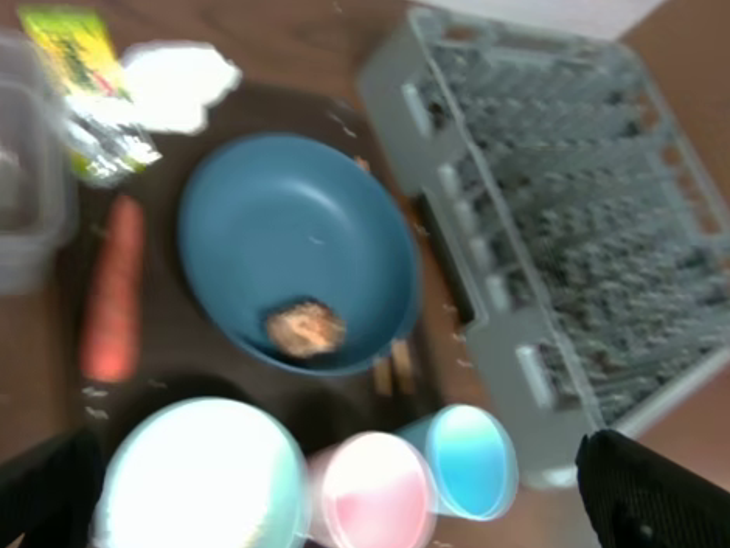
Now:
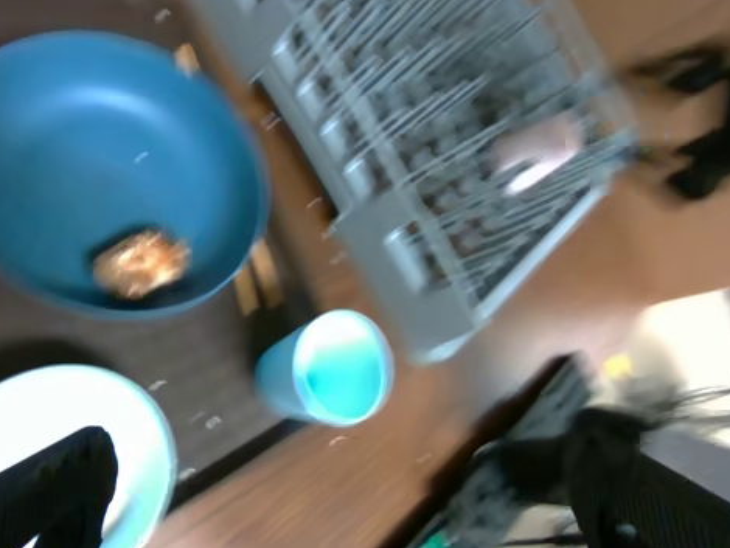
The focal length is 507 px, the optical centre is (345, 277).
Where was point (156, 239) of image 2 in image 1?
[318, 313]
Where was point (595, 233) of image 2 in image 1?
[724, 394]
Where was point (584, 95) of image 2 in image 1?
[718, 253]
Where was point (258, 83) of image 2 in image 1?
[422, 196]
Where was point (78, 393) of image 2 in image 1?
[237, 429]
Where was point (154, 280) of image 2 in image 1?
[312, 346]
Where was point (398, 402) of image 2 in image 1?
[505, 522]
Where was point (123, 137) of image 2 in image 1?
[306, 223]
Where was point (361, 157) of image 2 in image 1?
[500, 274]
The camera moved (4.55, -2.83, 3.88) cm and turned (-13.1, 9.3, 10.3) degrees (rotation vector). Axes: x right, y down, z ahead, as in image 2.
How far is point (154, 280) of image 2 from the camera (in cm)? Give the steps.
Match in image 1: (312, 346)
Lens distortion: small
With the camera's turn undone = (312, 346) rotated by (13.1, -9.3, -10.3) degrees = (231, 243)
Parallax in x = 231 - 154 = 77 px
Pixels from centre = 231 - 345 = -114 px
Depth = (focal length × move right - pixels from centre × move ahead) / parallax = (507 × 4.55 - (-114) × 3.88) / 77 = (2306.85 - (-442.32)) / 77 = 2749.17 / 77 = 35.7 cm
